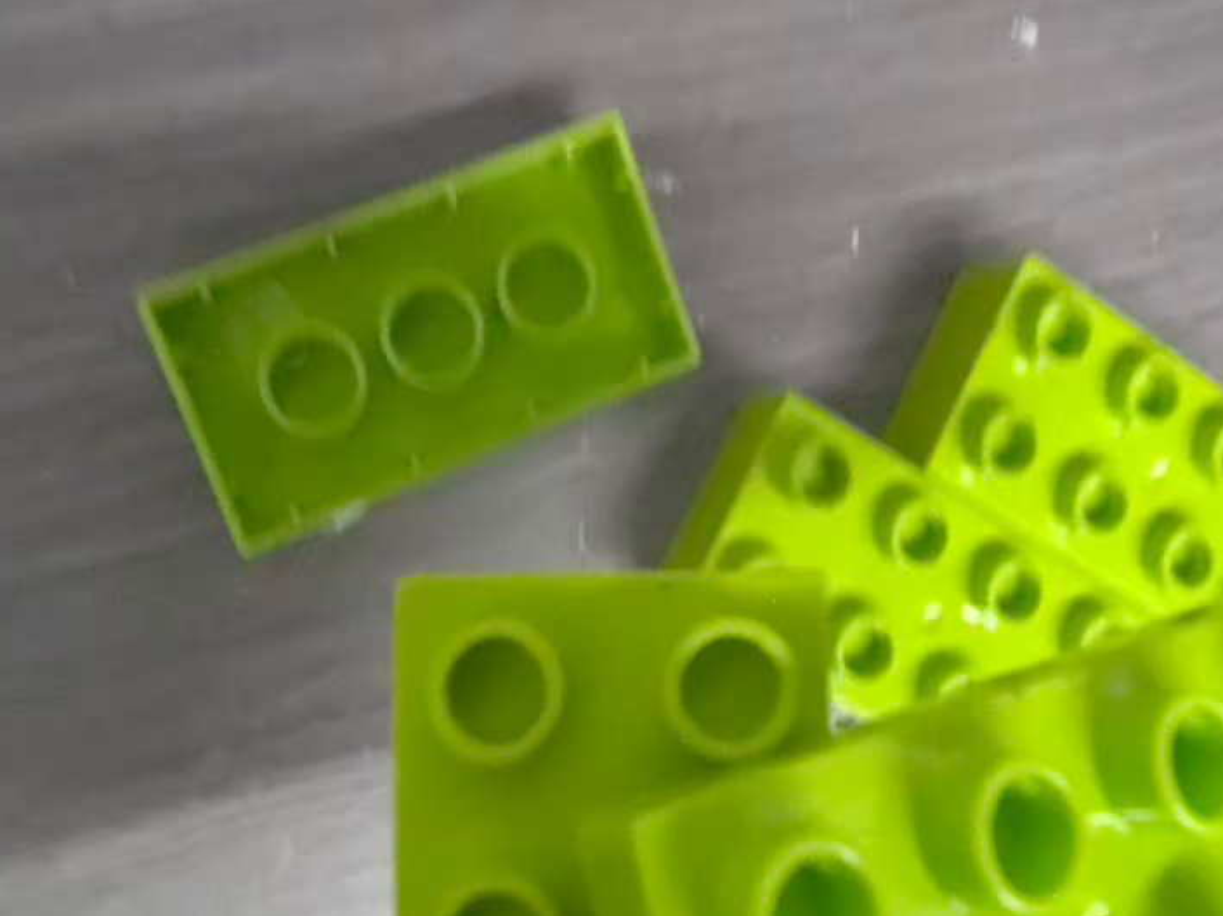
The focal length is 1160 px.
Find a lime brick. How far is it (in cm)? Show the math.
Pixel: (469, 313)
Edges: (188, 428), (663, 248)
Size in the image = √((663 − 188)² + (428 − 248)²) = 508 px
Physical size ≈ 6.4 cm
Depth = focal length × physical size / size in the image = 1160 × 6.4 / 508 = 14.6 cm
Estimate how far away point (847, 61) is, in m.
0.17
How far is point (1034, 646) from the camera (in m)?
0.16
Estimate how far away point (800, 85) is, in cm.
16.9
